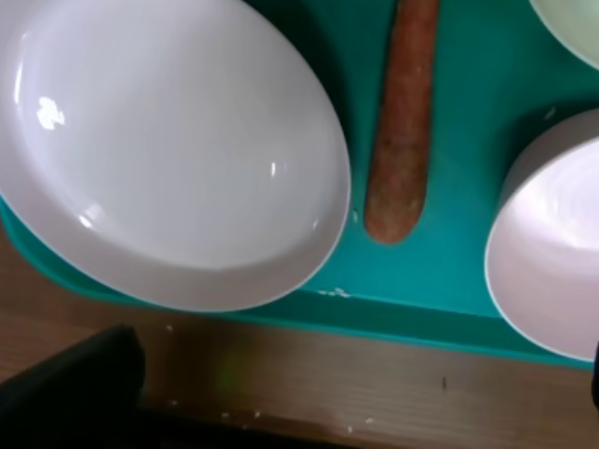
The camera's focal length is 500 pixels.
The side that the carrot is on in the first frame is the right.
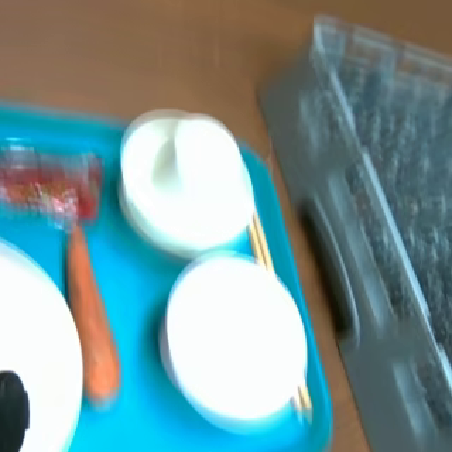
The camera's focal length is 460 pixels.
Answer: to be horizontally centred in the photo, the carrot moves right.
